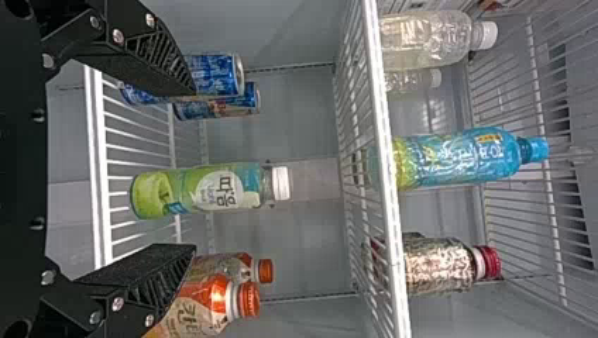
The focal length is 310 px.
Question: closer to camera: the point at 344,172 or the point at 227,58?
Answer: The point at 227,58.

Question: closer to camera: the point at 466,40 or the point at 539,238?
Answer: The point at 466,40.

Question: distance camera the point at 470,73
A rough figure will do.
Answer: Roughly 63 centimetres.

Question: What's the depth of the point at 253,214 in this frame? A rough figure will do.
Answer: Roughly 64 centimetres.

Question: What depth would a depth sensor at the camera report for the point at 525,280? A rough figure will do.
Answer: Roughly 56 centimetres.

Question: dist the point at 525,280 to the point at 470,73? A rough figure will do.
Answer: Roughly 41 centimetres.

